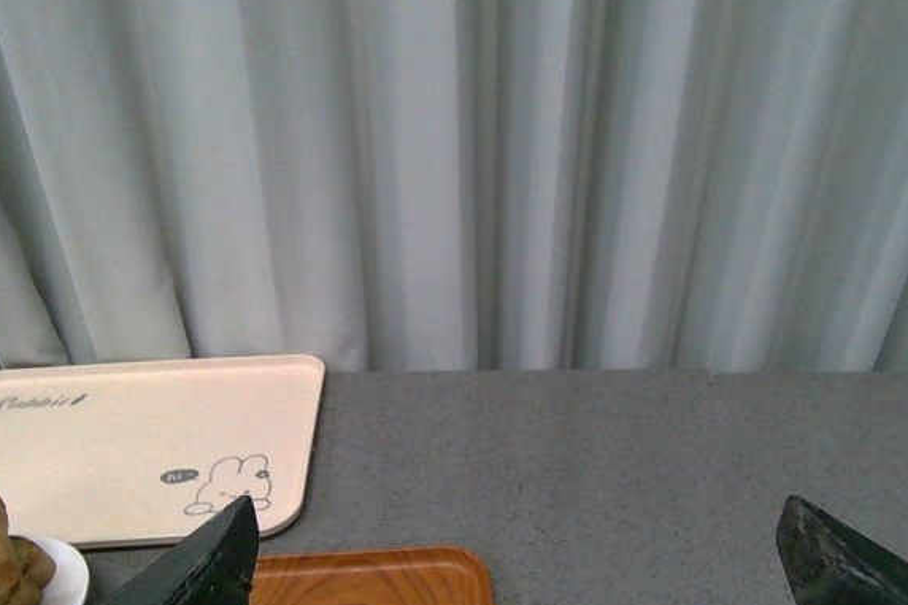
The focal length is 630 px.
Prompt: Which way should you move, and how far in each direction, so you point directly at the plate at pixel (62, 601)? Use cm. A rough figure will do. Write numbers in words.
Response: Left by twenty-six centimetres; down by twenty-six centimetres.

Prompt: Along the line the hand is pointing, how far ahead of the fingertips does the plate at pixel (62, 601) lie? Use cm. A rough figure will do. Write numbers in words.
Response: Twenty centimetres.

